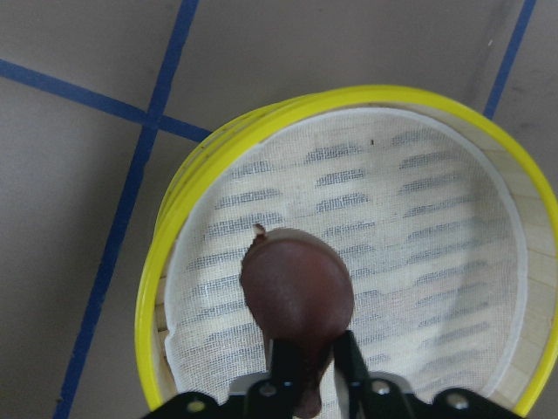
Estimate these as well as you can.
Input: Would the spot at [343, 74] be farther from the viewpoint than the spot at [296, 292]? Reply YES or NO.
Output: YES
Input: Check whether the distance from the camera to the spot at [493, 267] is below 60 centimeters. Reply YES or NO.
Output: YES
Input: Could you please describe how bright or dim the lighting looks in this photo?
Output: The lighting is rather dim, with soft shadows.
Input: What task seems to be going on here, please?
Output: Moving a brown object into or out of a round container
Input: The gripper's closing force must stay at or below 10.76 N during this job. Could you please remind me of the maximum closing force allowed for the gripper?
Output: The maximum closing force allowed is 10.76 N.
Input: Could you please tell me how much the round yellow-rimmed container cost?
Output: I can't tell its price from the photo.
